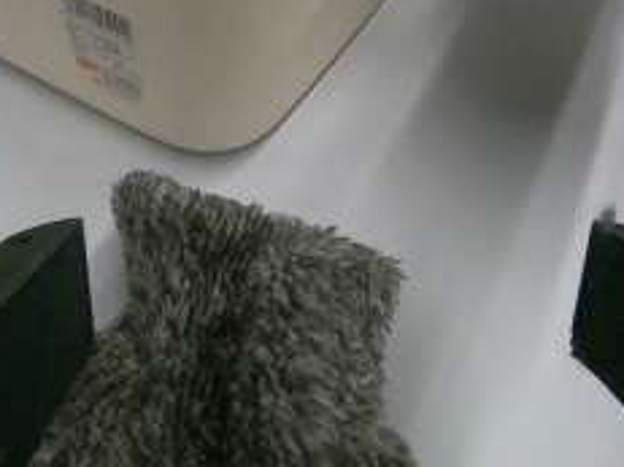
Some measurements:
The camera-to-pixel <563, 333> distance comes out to 199 mm.
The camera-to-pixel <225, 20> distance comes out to 152 mm.
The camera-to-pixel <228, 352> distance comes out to 134 mm.
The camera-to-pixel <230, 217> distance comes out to 148 mm.
